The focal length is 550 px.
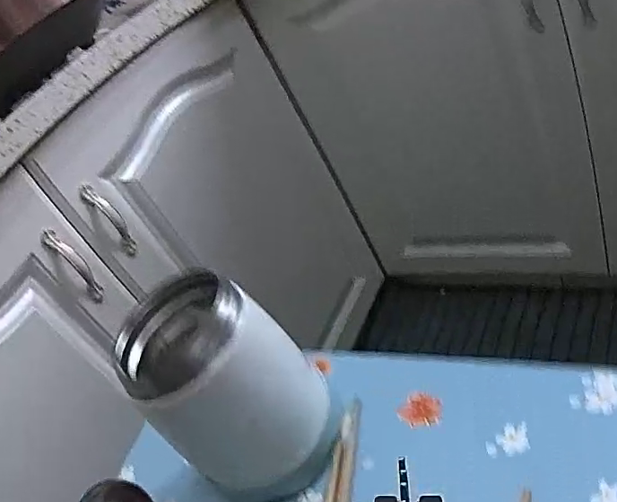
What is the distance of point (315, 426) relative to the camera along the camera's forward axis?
1.066ft

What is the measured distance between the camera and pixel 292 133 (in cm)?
93.0

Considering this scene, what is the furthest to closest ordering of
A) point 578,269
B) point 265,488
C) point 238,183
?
1. point 578,269
2. point 238,183
3. point 265,488

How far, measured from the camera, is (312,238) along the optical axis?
965 mm

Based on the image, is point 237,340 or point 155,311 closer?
point 237,340

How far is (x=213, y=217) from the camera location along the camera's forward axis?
77.9cm

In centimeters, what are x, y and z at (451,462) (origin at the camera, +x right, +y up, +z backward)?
(8.2, -12.1, -29.6)

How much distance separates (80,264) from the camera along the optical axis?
0.581 m

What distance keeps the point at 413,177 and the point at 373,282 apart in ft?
0.869

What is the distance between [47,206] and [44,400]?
0.210 m

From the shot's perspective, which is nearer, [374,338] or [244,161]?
[244,161]

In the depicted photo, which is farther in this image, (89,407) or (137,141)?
(137,141)

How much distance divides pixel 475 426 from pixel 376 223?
781 millimetres

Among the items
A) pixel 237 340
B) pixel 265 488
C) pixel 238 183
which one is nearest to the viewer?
pixel 237 340

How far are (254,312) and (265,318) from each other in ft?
0.039

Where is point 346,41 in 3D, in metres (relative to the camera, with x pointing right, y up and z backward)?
(0.048, 0.322, -0.805)

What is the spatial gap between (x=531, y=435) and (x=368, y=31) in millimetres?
659

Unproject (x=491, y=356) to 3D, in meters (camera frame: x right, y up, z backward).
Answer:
(0.333, -0.188, -0.952)

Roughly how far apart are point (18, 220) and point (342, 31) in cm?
52.3

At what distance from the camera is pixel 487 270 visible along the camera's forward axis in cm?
102.2

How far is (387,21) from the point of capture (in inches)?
29.56

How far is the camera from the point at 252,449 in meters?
0.302

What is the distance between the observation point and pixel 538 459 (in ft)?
0.887
